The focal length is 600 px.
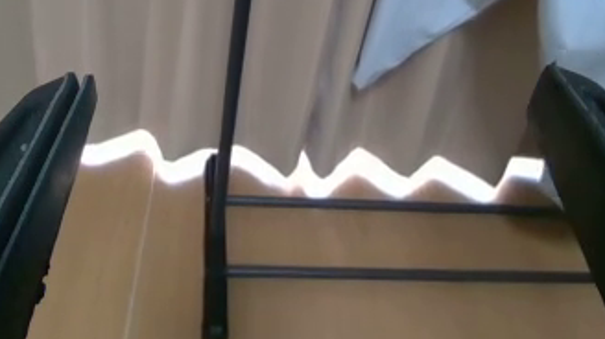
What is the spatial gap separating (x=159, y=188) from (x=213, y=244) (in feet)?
0.588

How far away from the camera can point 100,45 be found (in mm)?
925

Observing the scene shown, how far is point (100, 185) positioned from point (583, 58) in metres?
0.789

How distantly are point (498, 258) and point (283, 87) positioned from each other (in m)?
0.480

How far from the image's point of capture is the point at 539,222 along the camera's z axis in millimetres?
1163

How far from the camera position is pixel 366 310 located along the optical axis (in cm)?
96.4

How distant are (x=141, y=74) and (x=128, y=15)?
121mm

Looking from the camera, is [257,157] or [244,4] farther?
[257,157]

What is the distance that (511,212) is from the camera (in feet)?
3.831

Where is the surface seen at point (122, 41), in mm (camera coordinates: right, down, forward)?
(-291, -208, 941)

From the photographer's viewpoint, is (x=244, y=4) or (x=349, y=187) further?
(x=349, y=187)

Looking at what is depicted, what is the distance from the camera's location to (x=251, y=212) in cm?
106.8

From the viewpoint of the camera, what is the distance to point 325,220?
3.562 ft

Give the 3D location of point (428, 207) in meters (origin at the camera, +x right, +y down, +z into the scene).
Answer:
(0.231, 0.066, 1.141)

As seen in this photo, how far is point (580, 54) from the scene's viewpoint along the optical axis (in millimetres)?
755

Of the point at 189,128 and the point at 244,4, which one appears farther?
the point at 189,128

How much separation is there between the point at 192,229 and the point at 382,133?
15.18 inches

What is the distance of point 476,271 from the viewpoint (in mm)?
1051

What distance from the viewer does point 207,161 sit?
3.628ft

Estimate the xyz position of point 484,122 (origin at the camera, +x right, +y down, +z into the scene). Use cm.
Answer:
(32.6, -8.8, 110.6)

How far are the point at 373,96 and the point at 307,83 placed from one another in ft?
0.428
